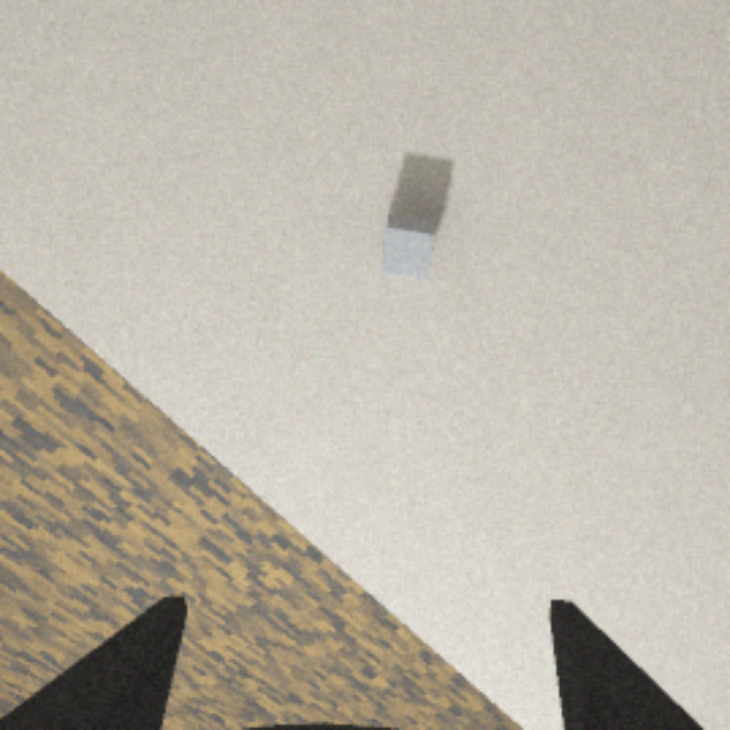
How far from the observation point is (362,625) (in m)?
1.831

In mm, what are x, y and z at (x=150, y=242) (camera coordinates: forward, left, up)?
(331, 107, 61)

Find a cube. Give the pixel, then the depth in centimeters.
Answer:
[408, 245], 29.8 centimeters

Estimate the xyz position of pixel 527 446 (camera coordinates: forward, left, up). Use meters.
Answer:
(0.375, -0.101, -0.051)

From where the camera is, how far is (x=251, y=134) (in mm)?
302

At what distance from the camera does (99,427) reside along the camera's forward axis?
60.75 inches

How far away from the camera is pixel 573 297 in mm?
327

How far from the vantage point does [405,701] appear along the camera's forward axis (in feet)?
6.557

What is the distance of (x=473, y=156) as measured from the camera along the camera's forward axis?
0.298m

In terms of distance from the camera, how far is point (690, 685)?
47.4cm

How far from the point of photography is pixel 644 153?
291 millimetres
